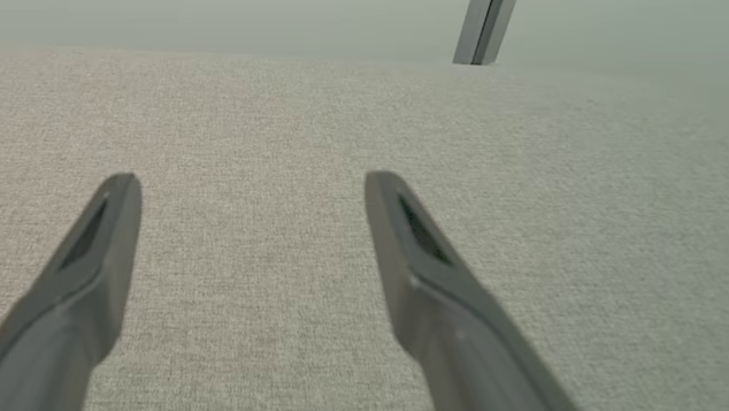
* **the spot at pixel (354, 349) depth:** 24.1 centimetres
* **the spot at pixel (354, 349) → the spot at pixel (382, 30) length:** 61.5 centimetres
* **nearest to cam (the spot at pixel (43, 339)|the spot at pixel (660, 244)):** the spot at pixel (43, 339)
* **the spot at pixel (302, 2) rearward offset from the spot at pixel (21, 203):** 46.3 centimetres
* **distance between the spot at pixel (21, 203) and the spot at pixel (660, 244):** 33.6 centimetres
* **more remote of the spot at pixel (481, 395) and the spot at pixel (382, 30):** the spot at pixel (382, 30)
